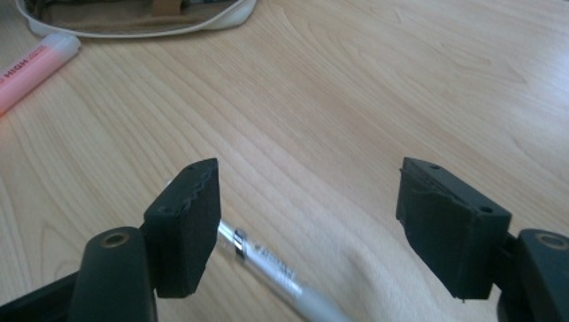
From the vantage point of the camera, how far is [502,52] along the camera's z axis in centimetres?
21.0

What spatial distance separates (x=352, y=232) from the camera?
151 millimetres

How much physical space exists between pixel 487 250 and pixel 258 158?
5.07 inches

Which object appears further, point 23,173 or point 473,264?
point 23,173

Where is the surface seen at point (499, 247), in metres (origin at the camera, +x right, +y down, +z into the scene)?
(0.051, 0.020, 0.068)

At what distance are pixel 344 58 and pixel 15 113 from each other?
24.7cm

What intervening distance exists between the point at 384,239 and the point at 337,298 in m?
0.04

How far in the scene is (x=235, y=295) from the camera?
0.458ft

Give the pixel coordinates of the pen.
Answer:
(265, 263)

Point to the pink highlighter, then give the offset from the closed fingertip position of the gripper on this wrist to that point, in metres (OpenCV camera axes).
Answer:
(32, 65), offset (-0.200, -0.079, 0.108)

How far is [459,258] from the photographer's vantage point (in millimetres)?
72

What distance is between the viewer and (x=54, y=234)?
6.39 inches

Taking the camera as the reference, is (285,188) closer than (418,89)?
Yes

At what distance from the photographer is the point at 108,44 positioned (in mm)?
248

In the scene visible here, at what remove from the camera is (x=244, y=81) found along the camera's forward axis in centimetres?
21.3

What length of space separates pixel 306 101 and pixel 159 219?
0.15 m

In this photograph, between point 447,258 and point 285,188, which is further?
point 285,188

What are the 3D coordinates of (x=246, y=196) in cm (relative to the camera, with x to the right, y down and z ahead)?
(-2.1, 2.0, 16.6)

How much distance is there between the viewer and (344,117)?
190mm
